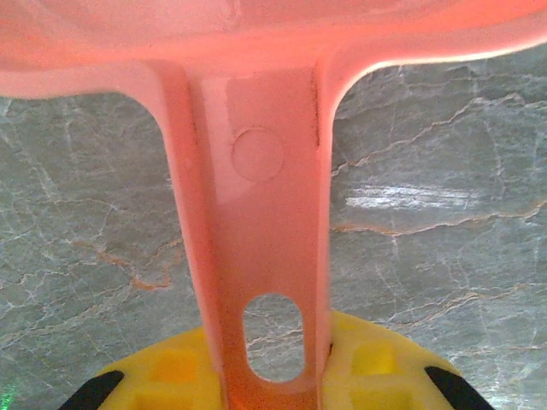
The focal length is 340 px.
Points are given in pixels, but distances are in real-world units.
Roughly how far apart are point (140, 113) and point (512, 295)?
13.8cm

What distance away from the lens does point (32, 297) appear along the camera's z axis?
0.396 ft

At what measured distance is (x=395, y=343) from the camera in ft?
0.240

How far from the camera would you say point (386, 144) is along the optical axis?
9.5 cm

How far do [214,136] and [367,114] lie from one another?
0.140 feet

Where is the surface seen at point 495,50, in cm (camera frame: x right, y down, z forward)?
(5.6, -3.9, 8.3)

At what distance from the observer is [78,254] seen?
112 mm

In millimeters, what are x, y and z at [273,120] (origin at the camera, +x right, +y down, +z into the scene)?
(1, -20, 77)

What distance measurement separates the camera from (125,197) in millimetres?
103

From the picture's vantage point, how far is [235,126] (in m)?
0.078

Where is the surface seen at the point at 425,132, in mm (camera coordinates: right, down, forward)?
(44, -20, 94)

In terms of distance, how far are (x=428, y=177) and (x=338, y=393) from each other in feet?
0.220

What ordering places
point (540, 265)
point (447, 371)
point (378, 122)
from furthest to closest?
point (540, 265) > point (378, 122) > point (447, 371)

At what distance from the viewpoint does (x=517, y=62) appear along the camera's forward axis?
86 mm

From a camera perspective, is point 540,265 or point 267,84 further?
point 540,265

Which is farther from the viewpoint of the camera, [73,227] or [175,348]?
[73,227]

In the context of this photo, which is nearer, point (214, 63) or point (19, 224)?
point (214, 63)

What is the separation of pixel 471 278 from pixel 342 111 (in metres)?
0.076

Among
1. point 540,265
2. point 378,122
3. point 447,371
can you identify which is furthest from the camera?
point 540,265

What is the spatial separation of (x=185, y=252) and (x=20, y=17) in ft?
0.247

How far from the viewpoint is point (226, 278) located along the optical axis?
93 mm

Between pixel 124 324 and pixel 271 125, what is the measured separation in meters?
0.097

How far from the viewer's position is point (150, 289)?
0.389 feet
